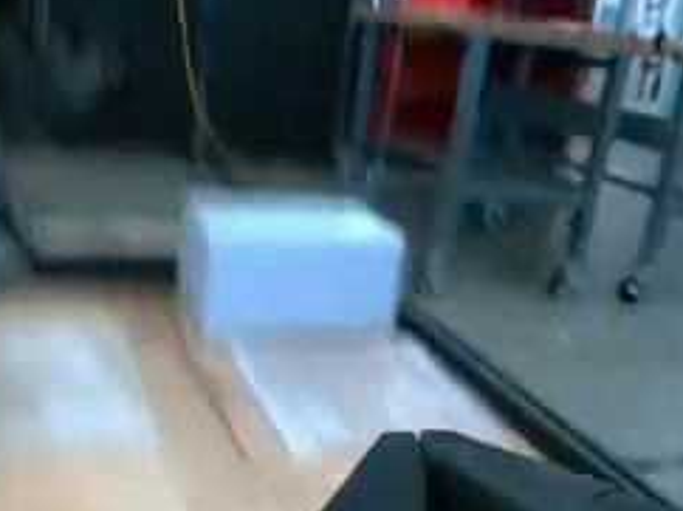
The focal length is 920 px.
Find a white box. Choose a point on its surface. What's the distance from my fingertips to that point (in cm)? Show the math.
Where the fingertips would meet: pixel (415, 467), depth ≈ 10.9 cm
White box: pixel (286, 258), depth ≈ 67.9 cm
Ahead = object depth − fingertip depth = 67.9 − 10.9 = 57.0 cm
Right of the fingertips ≈ -4.0 cm
Down from the fingertips ≈ -5.8 cm
Straight-line distance = √(ahead² + right² + down²) = √(57.0² + (-4.0)² + (-5.8)²) = 57.4 cm
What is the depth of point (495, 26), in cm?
340.0
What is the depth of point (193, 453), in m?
0.504
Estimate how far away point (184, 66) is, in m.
3.866
